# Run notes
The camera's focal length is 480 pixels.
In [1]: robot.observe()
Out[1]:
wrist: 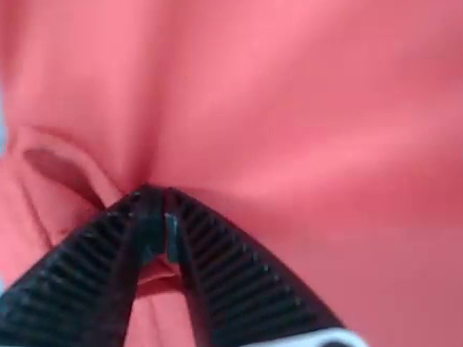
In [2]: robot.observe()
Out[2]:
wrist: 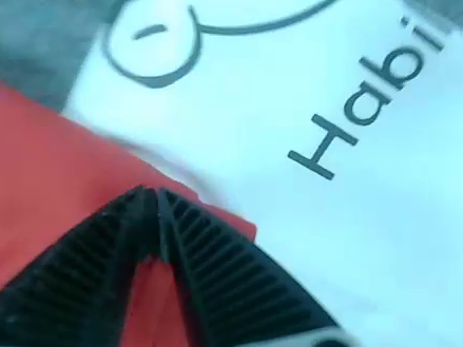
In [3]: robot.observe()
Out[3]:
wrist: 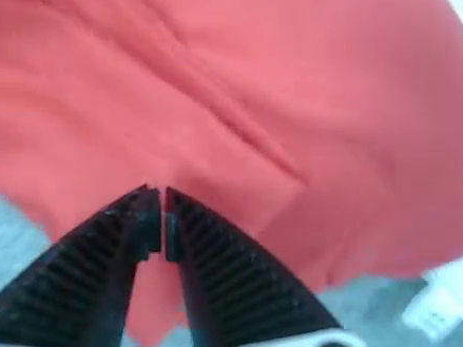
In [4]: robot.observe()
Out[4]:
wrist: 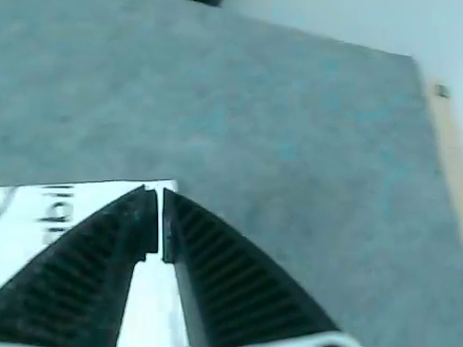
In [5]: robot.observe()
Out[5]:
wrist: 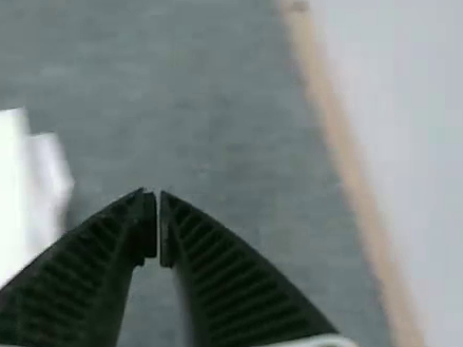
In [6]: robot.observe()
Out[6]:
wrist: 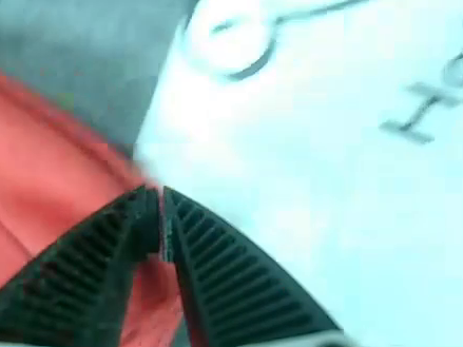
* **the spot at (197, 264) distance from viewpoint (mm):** 105
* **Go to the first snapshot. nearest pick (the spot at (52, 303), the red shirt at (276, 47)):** spot at (52, 303)
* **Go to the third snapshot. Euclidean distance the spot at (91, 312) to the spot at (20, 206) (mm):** 62
